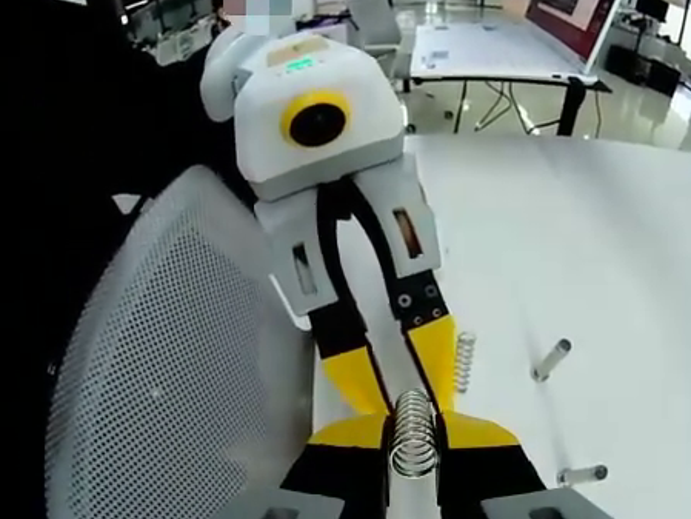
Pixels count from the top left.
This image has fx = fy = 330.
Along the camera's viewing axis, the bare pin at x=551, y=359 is 20 cm out.
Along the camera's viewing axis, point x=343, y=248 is 37 cm out.
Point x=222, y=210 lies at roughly 26 cm from the camera.
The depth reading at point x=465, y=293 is 30 cm.
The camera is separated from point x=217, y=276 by 25 cm.
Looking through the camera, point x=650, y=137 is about 181 cm away.
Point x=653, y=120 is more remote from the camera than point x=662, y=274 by 177 cm.
